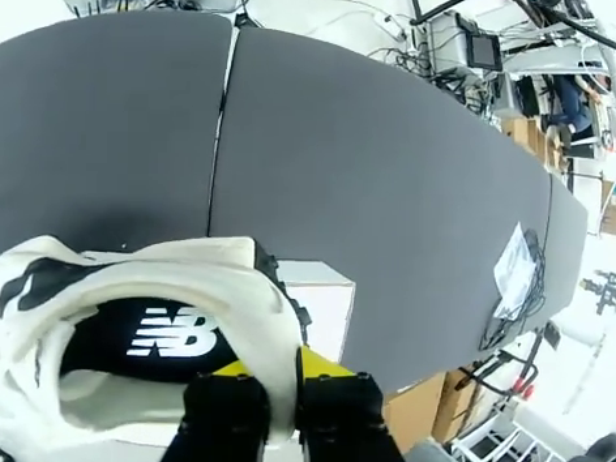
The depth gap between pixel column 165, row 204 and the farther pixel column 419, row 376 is 26 centimeters.
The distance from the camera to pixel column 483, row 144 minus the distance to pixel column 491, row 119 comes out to -93 centimeters.
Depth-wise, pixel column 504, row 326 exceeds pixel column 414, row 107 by 28 centimeters.
